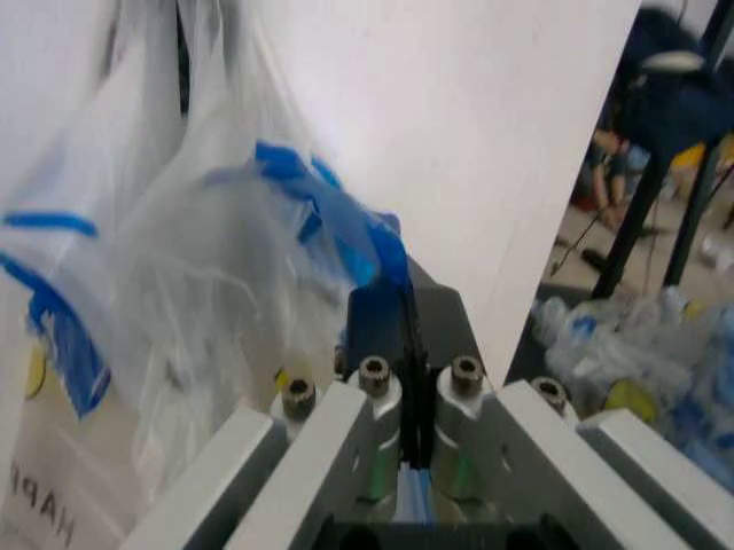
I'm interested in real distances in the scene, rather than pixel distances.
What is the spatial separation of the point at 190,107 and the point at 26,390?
17.7 centimetres

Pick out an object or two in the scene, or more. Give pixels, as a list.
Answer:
- garbage bag (228, 285)

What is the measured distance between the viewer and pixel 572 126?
47.8 centimetres

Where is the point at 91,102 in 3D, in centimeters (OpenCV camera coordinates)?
(-15.4, -7.4, 20.9)

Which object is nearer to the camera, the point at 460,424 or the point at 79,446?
the point at 460,424

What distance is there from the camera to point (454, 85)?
1.144 feet

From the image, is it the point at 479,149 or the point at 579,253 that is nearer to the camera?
the point at 479,149

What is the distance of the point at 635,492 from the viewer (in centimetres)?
6.5

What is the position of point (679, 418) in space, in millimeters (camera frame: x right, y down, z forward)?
(683, 229, 802)

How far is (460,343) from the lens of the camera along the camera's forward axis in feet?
0.33

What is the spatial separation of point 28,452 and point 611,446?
328 mm

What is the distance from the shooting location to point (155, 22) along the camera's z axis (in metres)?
0.20

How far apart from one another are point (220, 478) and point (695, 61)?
1.06 m

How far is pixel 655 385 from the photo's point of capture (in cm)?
85.4

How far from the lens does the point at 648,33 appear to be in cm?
80.7

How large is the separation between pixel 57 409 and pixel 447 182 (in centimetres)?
35.2

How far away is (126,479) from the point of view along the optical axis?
9.34 inches
